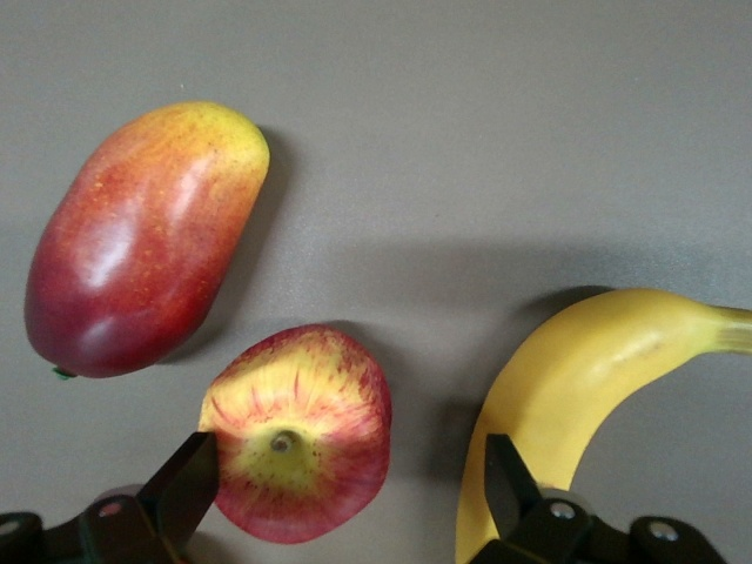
Q1. How long is the red-yellow mango @ column 141, row 235 in reality?
A1. 11.4 centimeters

Q2. How far is the apple @ column 300, row 432 from me, looking through this camera?
A2. 14.7 centimeters

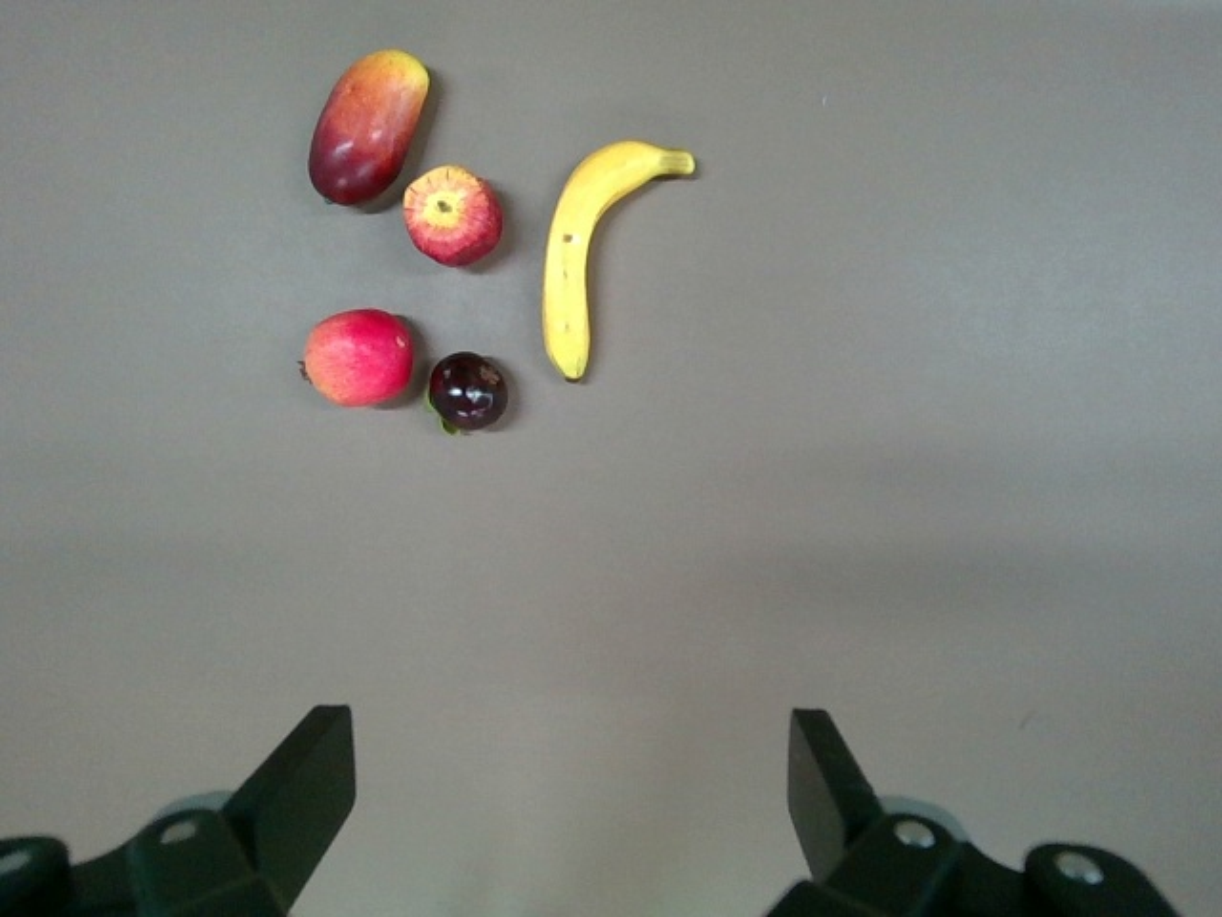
Q3. How far is the apple @ column 451, row 214 from me, looking through this camera?
A3. 52.9 centimeters

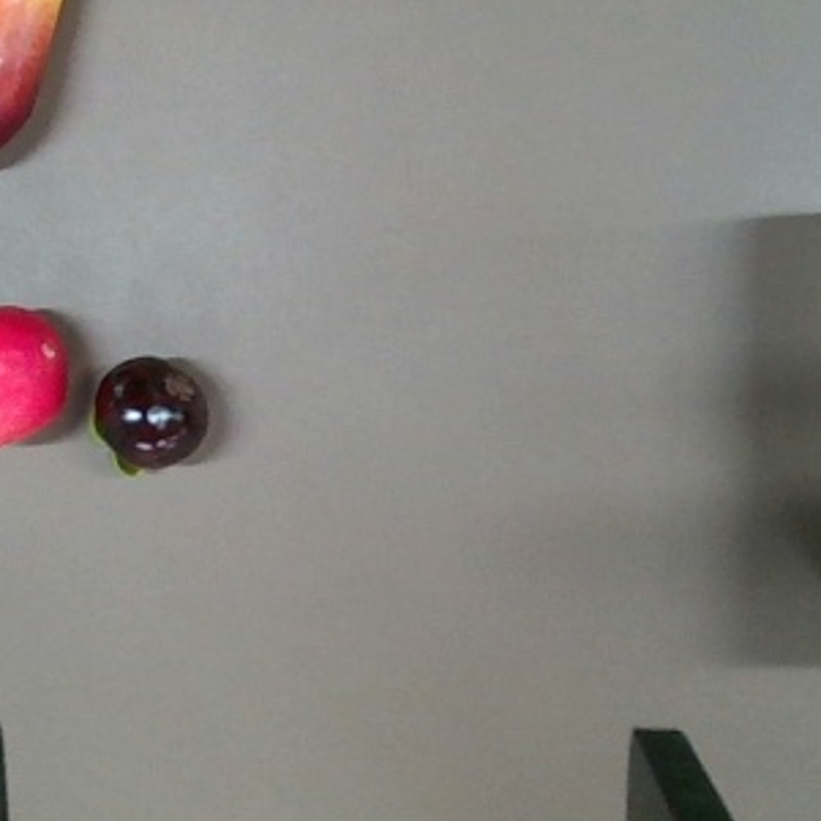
Q4. How far is the plum @ column 148, row 415 from me, looking through this camera?
A4. 55.0 centimeters

